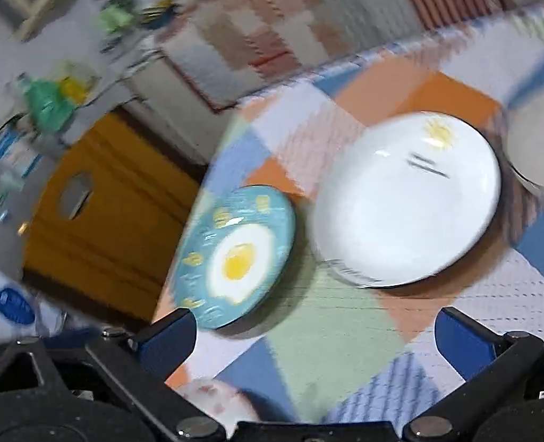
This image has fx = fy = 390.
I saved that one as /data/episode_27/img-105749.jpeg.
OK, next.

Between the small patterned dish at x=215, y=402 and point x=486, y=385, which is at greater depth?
small patterned dish at x=215, y=402
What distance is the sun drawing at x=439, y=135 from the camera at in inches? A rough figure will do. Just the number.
15
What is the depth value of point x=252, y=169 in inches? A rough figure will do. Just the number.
24
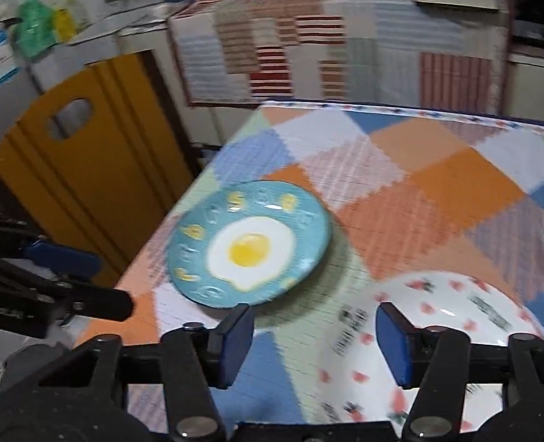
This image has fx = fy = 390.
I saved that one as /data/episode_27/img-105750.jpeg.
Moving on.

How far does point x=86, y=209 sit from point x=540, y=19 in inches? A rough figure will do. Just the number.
56
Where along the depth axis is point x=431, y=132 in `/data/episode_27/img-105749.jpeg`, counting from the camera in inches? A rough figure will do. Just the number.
15
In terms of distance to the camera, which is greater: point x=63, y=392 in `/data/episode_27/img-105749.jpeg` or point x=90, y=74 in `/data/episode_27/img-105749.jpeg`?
point x=90, y=74 in `/data/episode_27/img-105749.jpeg`
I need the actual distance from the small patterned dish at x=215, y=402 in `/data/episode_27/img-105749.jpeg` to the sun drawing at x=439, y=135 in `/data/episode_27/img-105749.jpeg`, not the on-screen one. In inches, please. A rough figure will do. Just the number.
14
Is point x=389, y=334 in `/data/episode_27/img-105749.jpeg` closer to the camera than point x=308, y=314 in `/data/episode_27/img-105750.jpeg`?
Yes.
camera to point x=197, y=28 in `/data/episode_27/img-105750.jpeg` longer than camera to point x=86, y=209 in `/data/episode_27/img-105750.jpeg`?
Yes.
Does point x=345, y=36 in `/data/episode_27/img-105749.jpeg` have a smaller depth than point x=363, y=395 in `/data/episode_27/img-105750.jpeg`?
No.
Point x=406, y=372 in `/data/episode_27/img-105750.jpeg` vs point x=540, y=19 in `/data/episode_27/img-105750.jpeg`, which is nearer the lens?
point x=406, y=372 in `/data/episode_27/img-105750.jpeg`
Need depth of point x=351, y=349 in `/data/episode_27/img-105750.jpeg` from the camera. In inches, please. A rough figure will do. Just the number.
13
